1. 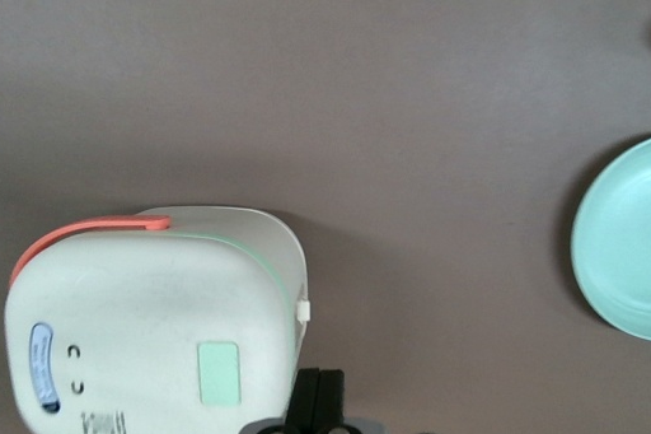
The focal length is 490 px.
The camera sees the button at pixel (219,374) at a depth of 31 centimeters.
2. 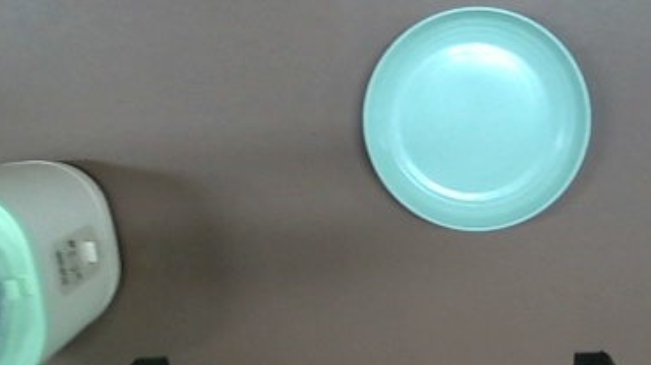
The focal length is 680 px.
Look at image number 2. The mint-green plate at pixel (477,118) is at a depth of 61 centimeters.
